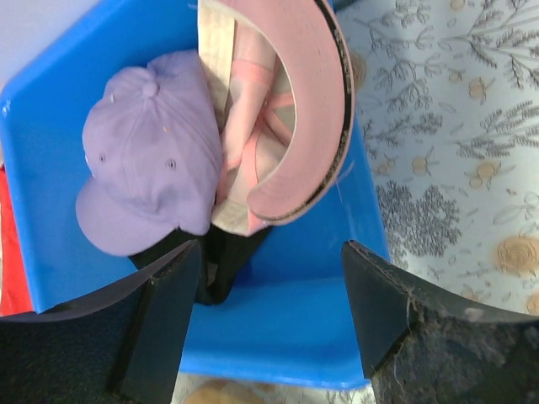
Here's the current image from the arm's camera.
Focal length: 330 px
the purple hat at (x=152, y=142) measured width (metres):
0.122
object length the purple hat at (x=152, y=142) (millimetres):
173
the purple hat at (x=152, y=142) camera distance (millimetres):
271
